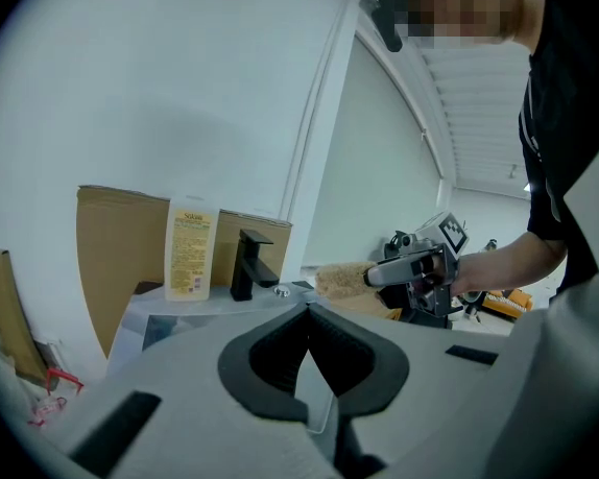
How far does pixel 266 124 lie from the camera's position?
1.338 feet

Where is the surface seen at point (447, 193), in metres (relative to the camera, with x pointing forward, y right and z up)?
(2.727, 3.461, 1.012)

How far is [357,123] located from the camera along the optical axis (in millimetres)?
863

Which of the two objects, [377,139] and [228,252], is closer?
[228,252]

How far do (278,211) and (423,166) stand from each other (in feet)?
7.93

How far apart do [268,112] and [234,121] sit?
0.389 ft

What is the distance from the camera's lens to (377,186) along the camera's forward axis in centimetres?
113.9

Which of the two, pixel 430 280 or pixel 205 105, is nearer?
pixel 430 280

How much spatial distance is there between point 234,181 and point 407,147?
6.182ft

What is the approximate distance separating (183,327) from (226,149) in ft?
1.44

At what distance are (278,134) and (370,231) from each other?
1064 mm

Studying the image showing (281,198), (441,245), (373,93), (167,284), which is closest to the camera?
(441,245)

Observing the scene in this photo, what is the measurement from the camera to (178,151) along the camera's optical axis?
0.30 metres

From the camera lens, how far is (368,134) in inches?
37.44

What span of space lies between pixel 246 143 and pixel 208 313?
0.45m

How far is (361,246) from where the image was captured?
3.945 ft

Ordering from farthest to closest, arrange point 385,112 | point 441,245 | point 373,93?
point 385,112
point 373,93
point 441,245

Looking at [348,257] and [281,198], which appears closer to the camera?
[281,198]

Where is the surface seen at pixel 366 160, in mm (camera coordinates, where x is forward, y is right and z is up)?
(1000, 490, 575)

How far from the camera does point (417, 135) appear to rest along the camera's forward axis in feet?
4.93

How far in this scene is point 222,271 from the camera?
1.382 ft

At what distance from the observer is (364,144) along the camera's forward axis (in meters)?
0.95

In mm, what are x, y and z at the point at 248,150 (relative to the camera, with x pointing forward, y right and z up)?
(406, -150, 256)
